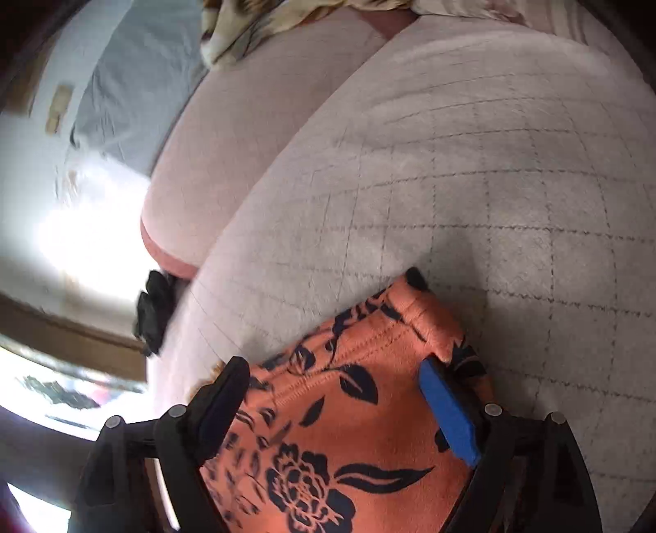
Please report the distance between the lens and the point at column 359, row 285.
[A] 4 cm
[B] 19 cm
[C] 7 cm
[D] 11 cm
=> [B]
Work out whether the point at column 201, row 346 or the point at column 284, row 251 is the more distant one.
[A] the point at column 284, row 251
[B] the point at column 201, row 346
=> [B]
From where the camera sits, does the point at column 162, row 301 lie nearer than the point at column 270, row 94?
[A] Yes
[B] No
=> [B]
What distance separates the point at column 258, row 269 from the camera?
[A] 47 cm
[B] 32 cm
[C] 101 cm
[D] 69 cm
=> [B]
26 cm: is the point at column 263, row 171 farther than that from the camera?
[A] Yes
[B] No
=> [A]
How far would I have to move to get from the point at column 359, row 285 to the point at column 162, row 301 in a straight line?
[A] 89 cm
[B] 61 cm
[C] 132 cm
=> [B]
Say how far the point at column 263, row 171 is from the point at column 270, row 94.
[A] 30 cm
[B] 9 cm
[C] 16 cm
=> [C]
